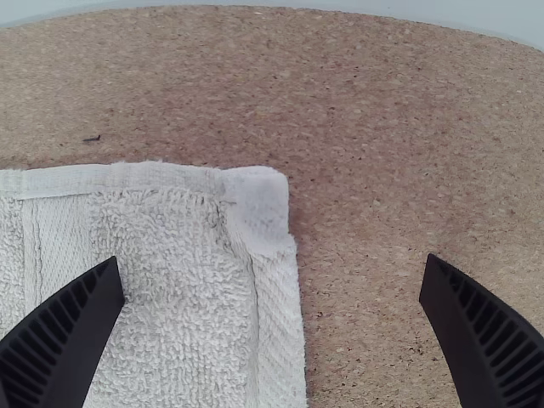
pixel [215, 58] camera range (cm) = 13.2
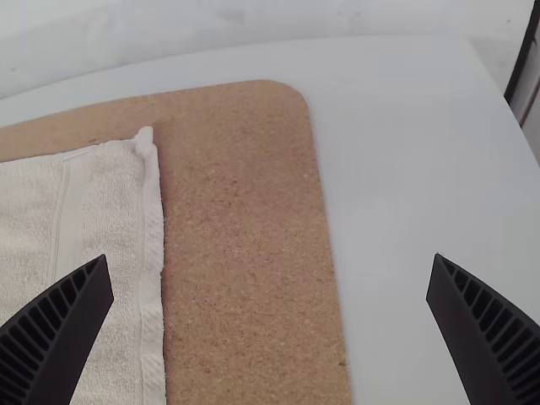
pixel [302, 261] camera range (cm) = 28.8
